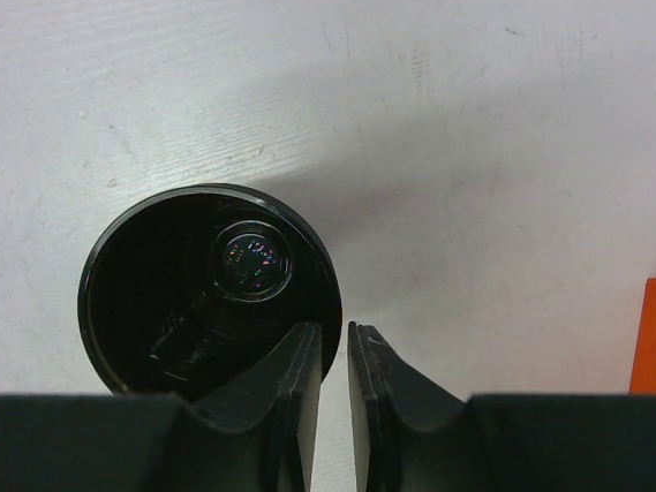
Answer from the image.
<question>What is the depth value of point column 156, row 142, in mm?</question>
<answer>250 mm</answer>
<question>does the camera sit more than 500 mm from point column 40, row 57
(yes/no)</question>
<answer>no</answer>
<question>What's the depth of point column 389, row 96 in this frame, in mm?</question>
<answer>249 mm</answer>
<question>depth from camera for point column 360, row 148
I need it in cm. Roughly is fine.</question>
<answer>25 cm</answer>
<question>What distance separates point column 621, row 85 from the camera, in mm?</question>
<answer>252 mm</answer>
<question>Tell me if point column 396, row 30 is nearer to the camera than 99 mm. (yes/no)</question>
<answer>no</answer>
